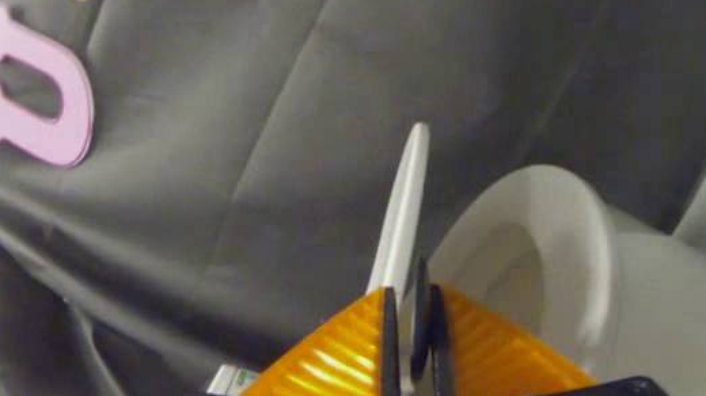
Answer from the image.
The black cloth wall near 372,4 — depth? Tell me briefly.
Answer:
The distance between the lens and the black cloth wall near 372,4 is 45.3 cm.
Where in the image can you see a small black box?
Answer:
I can't spot any small black box.
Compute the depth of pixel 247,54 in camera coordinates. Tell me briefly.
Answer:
The z-distance from the camera to pixel 247,54 is 51.0 cm.
